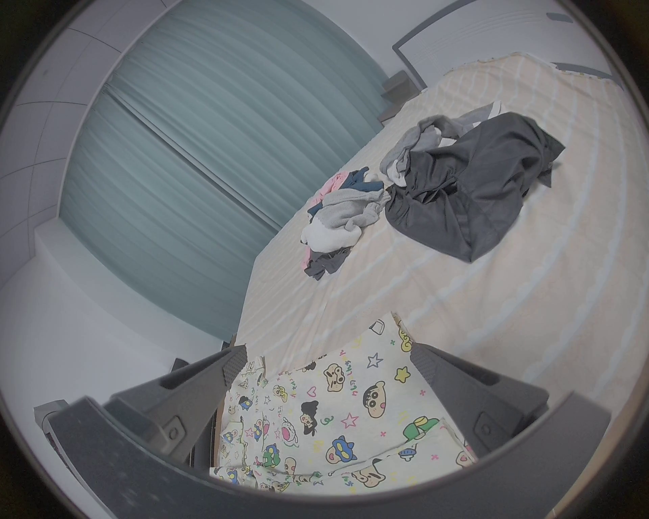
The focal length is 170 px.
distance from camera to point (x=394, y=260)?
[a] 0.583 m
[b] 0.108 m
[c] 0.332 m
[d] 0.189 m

[c]

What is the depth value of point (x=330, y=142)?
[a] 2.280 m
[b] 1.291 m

[b]

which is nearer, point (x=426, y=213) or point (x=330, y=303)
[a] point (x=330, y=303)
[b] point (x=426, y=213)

[b]

